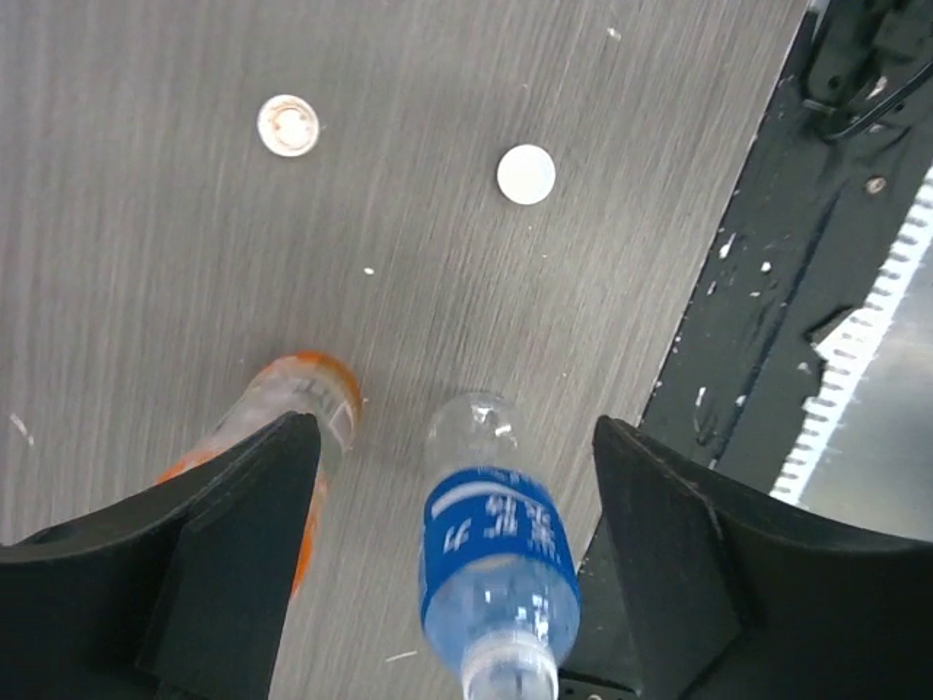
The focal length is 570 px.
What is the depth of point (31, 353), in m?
0.340
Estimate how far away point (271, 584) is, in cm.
12.3
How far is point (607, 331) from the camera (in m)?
0.352
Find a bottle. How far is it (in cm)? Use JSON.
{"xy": [500, 594], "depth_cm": 19.7}
